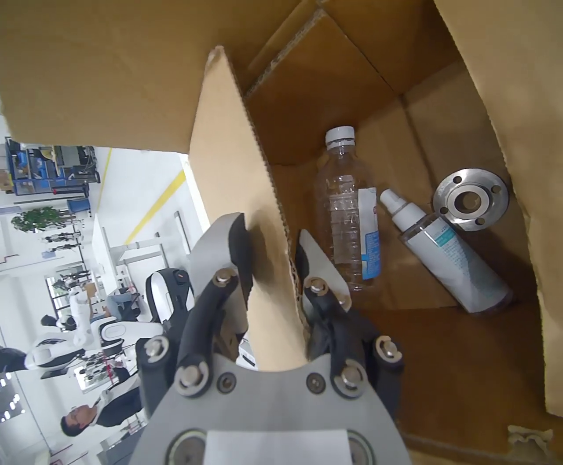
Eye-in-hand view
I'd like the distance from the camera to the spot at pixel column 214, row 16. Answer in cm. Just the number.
10.0
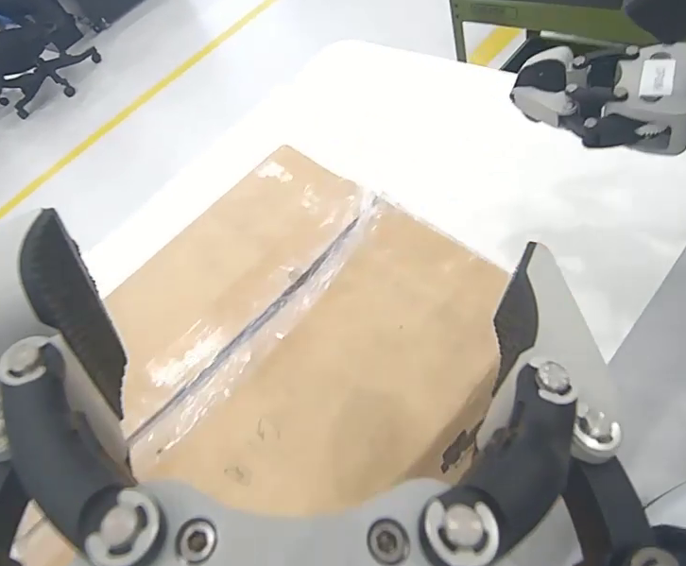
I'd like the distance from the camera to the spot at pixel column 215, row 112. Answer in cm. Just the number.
203.6
